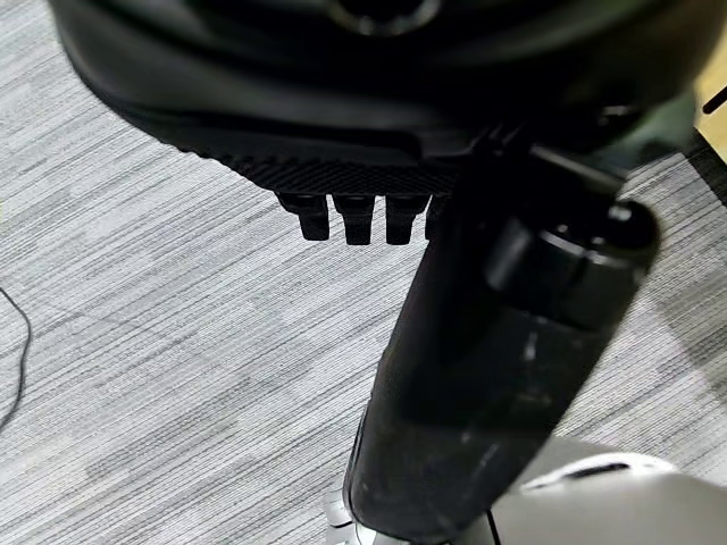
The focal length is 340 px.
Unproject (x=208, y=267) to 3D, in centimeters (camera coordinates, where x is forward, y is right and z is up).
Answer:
(66.5, -33.3, 3.4)

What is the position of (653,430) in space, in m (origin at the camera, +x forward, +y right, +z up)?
(0.578, 0.454, -0.244)

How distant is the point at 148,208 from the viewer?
2.285ft

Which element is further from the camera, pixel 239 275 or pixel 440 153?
pixel 239 275

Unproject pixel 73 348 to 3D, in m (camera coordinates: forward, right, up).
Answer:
(0.645, -0.578, -0.119)

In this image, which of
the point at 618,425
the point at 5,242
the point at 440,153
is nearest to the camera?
the point at 440,153

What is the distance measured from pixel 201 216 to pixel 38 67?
0.583 m

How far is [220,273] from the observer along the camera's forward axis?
0.662 metres

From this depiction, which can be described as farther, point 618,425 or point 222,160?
point 618,425

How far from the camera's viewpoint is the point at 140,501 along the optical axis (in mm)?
589

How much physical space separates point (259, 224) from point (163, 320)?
0.255 meters

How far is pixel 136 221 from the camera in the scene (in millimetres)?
691

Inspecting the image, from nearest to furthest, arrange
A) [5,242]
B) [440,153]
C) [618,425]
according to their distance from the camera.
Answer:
1. [440,153]
2. [618,425]
3. [5,242]

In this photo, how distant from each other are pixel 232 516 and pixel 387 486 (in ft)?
2.145

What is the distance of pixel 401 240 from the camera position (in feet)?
0.526

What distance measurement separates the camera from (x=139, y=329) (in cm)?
64.7

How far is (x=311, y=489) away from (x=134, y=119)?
65.2cm

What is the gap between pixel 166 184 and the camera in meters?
0.706

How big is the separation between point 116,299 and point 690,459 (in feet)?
3.451

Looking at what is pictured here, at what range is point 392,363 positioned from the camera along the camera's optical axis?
6.9 centimetres

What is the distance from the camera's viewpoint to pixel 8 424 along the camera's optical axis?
623 mm

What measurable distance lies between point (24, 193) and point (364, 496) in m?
1.002
